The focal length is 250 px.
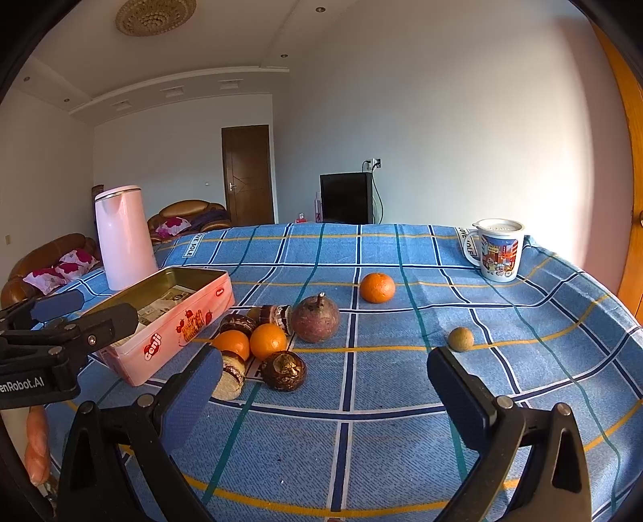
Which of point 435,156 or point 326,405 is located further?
point 435,156

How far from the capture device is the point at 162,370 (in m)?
0.200

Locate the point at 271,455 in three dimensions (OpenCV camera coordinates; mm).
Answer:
(-35, 119, 129)

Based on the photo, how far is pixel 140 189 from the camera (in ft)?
1.342

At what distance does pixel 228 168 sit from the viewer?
390.2cm

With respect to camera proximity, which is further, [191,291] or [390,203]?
[390,203]

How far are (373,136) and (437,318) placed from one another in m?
1.789

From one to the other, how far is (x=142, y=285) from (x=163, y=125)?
4.532 meters

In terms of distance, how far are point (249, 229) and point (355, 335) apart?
1.279ft

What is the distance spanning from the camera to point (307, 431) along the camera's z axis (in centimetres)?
14.9

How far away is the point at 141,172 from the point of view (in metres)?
3.099

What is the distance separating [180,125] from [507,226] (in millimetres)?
4732

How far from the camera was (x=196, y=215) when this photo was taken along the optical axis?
3.379m

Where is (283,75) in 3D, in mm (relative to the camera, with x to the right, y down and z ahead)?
(-656, -3214, 2924)

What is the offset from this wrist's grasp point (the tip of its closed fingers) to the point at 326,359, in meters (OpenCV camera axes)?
(0.000, 0.042, 0.096)

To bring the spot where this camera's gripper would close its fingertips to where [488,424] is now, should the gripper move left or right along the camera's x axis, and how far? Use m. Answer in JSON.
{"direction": "right", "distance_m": 0.049}

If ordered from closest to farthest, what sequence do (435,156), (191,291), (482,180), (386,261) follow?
(191,291) < (386,261) < (482,180) < (435,156)

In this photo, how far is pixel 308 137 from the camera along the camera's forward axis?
265.8 centimetres

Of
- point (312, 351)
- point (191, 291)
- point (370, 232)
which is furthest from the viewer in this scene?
point (370, 232)

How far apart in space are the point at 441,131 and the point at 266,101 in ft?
13.033

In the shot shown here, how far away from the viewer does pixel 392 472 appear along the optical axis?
11.3 centimetres

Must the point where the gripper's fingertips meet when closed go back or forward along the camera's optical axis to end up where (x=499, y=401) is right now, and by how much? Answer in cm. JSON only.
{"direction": "back", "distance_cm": 7.0}

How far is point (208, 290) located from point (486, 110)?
4.431 ft

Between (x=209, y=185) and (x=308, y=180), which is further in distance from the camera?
(x=209, y=185)

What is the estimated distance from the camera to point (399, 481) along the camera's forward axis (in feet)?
0.349

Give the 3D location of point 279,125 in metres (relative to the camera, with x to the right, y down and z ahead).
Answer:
(-0.765, -2.570, 3.568)

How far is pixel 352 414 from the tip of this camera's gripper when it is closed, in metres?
0.076
